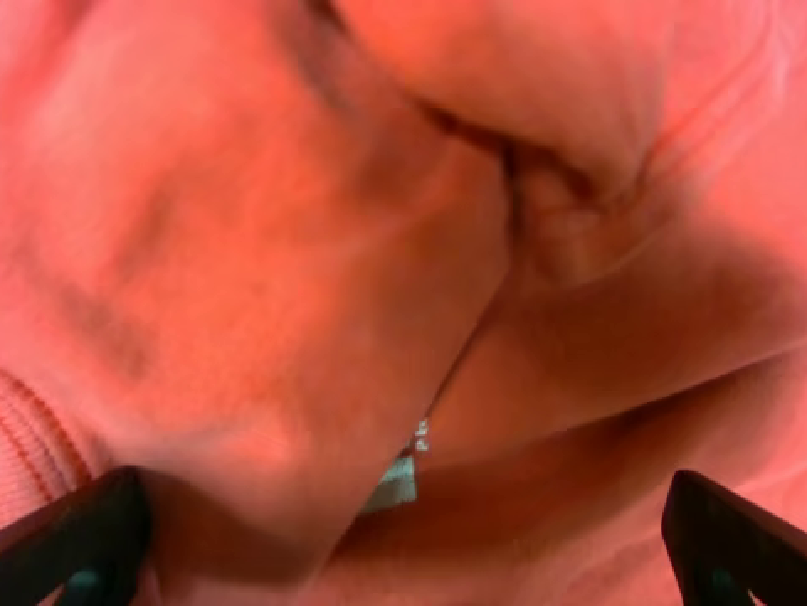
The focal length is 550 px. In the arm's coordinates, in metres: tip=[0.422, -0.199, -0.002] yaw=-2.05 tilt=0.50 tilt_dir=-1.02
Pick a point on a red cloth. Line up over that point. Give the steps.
Red cloth: pixel (710, 337)
Spot straight below the gripper: (389, 482)
Offset right in the picture ≈ 0.082 m
Offset up in the picture ≈ 0.026 m
Picture right, in the arm's axes = (cos(yaw), sin(yaw)) = (cos(-2.05), sin(-2.05)) = (-0.461, -0.887)
Picture up, in the arm's axes = (-sin(yaw), cos(yaw)) = (0.887, -0.461)
Move = offset right × picture right + offset up × picture up = 0.082 × (-0.461, -0.887) + 0.026 × (0.887, -0.461) = (-0.015, -0.085) m
Target = tip + move = (0.422, -0.199) + (-0.015, -0.085) = (0.407, -0.284) m
Distance to move = √((-0.015)² + (-0.085)²) = 0.086 m
Already lined up (within 0.02 m)? 0.086 ≥ 0.02, so no
